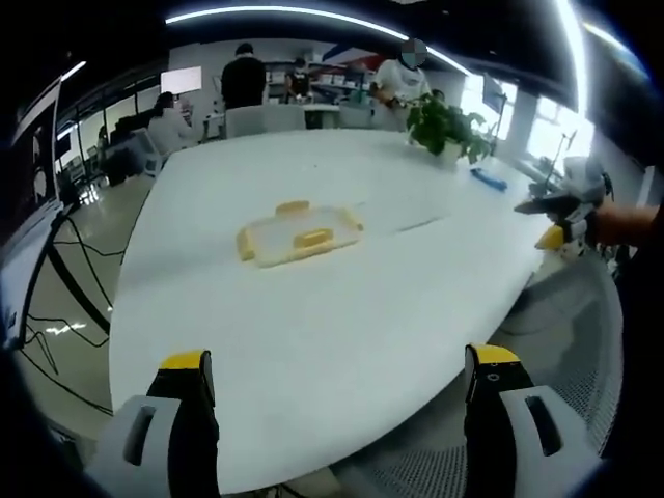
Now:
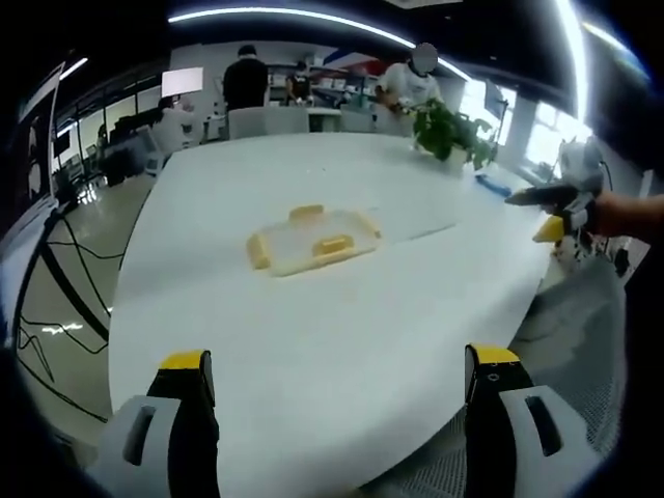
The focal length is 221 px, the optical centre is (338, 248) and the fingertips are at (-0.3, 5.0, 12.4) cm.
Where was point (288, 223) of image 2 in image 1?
[275, 218]
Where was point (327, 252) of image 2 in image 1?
[308, 245]
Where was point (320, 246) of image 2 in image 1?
[300, 239]
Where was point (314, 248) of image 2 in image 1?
[295, 241]
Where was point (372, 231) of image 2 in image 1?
[354, 224]
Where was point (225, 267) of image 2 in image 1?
[217, 260]
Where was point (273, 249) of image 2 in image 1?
[258, 242]
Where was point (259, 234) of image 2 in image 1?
[247, 229]
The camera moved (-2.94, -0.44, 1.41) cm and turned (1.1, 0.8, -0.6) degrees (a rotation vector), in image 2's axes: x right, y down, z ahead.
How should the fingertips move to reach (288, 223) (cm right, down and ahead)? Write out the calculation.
In image 1: (275, 218)
Lens distortion: too large to triangulate
Depth: about 36.1 cm
Right of the camera = (x - centre x) * depth / focal length = (288 - 338) * 36.1 / 221 = -8.2 cm
Down from the camera = (y - centre y) * depth / focal length = (223 - 248) * 36.1 / 221 = -4.1 cm
From the fingertips = (right, down, depth) - fingertips = (-8.2, -4.1, 36.1) - (-0.3, 5.0, 12.4) = (-7.9, -9.1, 23.7) cm
Between the fingers? no
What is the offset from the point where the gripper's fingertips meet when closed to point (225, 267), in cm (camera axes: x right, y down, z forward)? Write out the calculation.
In image 1: (217, 260)
Lens distortion: too large to triangulate
Depth: about 27.7 cm
Right of the camera: about -15.7 cm
Down from the camera: about 2.6 cm
From the fingertips = (right, down, depth) - fingertips = (-15.7, 2.6, 27.7) - (-0.3, 5.0, 12.4) = (-15.4, -2.4, 15.3) cm
Between the fingers? no
